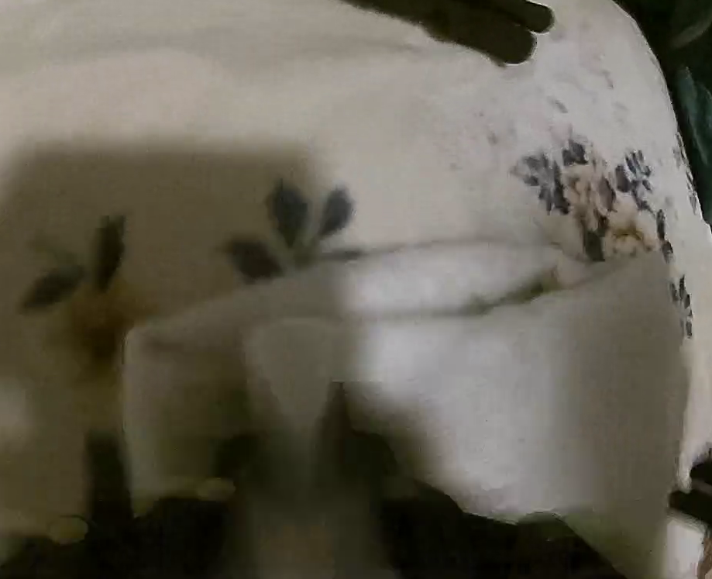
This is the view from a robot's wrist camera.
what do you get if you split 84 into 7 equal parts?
each part is 12.
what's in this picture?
a dim, blurry view of a plain white cloth lying on pale fabric printed with flowers and dark leaves, with dark shapes around the edges.
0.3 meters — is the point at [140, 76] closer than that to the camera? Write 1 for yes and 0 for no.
1
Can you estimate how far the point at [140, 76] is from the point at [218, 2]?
Estimated: 0.057 meters.
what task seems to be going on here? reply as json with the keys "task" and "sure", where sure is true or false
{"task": "handling or folding a cloth", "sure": false}
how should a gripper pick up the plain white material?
pinch a raised edge gently
